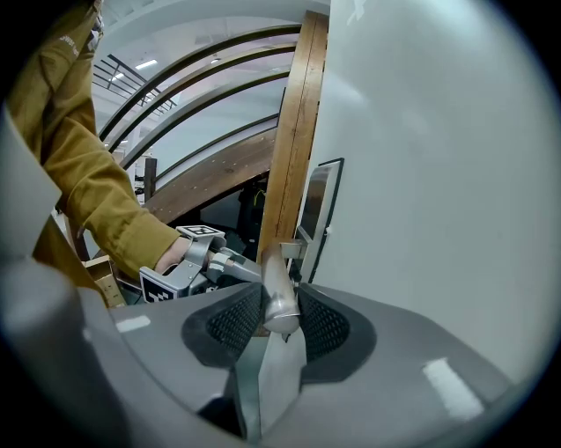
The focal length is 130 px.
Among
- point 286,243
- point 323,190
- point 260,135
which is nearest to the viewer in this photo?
point 323,190

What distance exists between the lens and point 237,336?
2.97 inches

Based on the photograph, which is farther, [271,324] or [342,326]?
[271,324]

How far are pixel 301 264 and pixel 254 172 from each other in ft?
2.019

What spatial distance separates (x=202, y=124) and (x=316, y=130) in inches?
86.81

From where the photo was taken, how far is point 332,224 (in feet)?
0.482

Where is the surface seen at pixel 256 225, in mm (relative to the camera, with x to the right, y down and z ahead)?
(-218, 16, 1210)

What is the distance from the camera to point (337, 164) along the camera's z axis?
139mm

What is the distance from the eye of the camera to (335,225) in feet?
0.455

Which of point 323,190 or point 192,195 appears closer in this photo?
point 323,190

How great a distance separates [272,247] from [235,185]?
0.617m

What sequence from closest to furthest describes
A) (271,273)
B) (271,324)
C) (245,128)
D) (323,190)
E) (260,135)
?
(271,324)
(271,273)
(323,190)
(260,135)
(245,128)

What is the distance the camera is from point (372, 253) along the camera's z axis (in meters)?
0.081

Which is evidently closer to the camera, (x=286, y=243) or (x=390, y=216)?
(x=390, y=216)

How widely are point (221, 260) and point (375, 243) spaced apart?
183 mm

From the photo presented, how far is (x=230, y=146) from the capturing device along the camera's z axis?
610mm

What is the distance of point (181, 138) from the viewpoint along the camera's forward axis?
4.982 feet

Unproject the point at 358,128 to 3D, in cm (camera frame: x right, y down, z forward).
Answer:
(7.7, -9.3, 10.3)

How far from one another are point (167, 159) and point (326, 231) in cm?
248.2

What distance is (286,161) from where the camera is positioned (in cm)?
52.8

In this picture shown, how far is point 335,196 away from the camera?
0.145 meters

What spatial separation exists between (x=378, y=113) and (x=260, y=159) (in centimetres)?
65.3

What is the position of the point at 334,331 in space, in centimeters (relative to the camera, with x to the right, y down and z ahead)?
(3.2, 6.5, 6.4)
